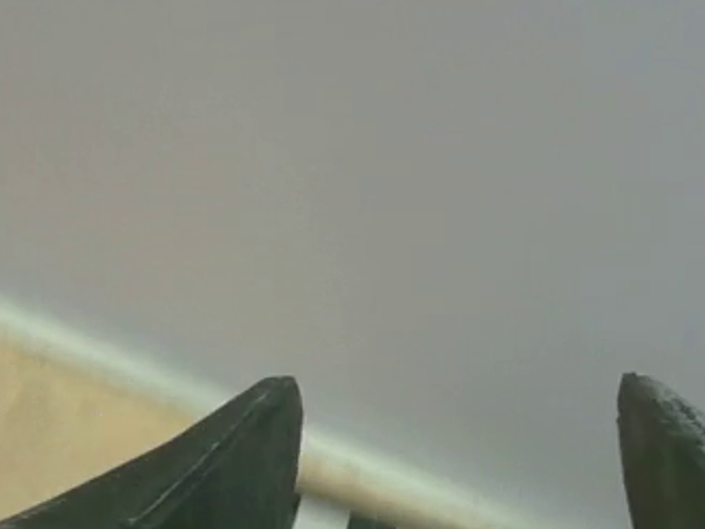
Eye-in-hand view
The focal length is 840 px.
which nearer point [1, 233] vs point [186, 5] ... point [186, 5]
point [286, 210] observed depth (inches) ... 20.6
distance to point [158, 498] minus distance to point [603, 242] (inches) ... -14.5
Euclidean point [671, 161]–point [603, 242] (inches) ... 2.7
